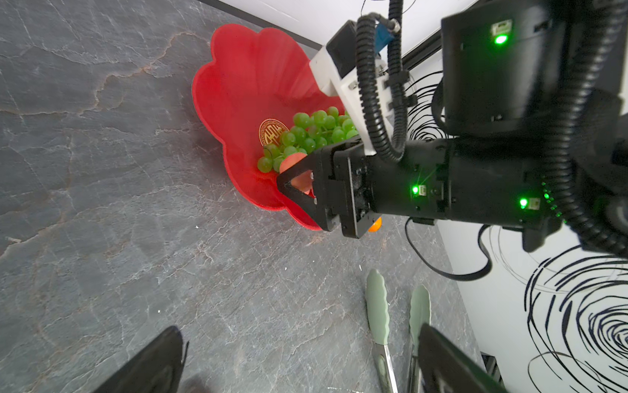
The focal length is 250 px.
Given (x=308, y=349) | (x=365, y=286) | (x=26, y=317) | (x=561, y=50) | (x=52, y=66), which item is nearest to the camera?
(x=561, y=50)

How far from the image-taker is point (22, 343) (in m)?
0.155

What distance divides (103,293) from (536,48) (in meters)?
0.303

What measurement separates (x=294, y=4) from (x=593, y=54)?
43.7 centimetres

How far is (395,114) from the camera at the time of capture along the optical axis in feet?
0.621

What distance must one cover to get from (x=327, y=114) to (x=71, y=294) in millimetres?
303

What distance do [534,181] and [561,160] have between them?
0.055 ft

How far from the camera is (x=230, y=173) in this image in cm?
23.0

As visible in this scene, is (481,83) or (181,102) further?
(181,102)

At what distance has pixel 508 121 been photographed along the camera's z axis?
13.6 cm

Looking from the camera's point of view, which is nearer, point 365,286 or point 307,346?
point 307,346

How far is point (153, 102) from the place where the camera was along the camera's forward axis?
250 mm

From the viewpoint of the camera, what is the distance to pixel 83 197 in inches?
7.63

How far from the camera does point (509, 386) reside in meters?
0.630

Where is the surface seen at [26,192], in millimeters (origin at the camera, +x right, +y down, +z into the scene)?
(-209, -3, 173)

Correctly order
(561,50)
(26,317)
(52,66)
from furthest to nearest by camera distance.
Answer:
(52,66) > (26,317) > (561,50)

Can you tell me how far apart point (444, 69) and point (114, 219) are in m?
0.264

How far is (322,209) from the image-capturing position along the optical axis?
215 mm

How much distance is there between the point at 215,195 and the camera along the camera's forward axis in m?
0.270

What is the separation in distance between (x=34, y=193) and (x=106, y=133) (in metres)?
0.068

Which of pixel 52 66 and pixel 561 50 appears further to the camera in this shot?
pixel 52 66

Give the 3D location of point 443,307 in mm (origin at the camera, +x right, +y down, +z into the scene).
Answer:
(267, 215, 544)

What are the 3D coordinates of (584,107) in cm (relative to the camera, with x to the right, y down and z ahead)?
(12.4, -3.8, 12.2)
